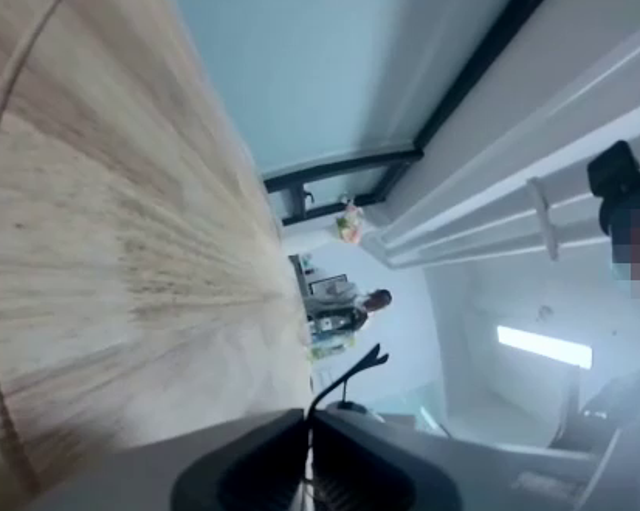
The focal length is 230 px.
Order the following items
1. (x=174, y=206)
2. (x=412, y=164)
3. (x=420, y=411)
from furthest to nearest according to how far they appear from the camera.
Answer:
(x=420, y=411)
(x=412, y=164)
(x=174, y=206)

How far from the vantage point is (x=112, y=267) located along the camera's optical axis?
6.9cm

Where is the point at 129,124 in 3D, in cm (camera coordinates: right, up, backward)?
(-9.9, 7.5, -9.8)

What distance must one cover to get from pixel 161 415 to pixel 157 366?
0.81 inches

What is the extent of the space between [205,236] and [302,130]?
1.233 metres

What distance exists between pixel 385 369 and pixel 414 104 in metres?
3.445

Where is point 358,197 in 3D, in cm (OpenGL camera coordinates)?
(42.5, 64.3, -257.9)

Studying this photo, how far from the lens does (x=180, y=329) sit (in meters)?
0.103

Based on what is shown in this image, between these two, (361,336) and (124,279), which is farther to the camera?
(361,336)

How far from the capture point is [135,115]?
105 mm

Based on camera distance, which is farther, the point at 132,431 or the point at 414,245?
the point at 414,245

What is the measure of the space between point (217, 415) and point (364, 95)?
4.317 feet

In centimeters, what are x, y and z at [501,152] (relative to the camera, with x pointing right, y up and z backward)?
(104.7, 63.3, -116.3)

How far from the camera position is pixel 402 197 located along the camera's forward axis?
7.158 feet

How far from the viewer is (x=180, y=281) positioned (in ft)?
0.386

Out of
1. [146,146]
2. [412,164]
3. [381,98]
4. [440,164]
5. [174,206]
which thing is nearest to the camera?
[146,146]

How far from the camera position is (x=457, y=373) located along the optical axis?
341.8 cm

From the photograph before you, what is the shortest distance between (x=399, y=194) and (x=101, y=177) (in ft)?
7.886

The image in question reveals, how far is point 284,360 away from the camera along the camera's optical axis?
367 millimetres

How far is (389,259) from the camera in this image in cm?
358.2

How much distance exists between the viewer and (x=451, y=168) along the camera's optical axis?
4.502 feet

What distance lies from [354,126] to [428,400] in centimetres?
410.0
